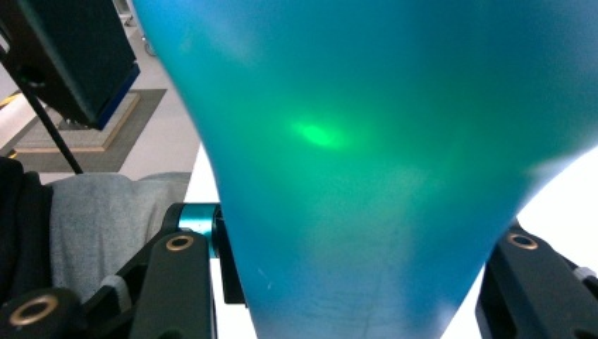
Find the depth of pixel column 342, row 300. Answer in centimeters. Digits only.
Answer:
6.4
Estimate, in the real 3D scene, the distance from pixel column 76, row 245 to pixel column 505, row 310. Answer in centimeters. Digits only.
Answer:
35.9
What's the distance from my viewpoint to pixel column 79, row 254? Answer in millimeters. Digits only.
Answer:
300
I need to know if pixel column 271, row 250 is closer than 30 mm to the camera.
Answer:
no
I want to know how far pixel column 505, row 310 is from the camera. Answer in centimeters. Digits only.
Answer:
6.7
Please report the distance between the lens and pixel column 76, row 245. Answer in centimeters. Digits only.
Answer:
30.3
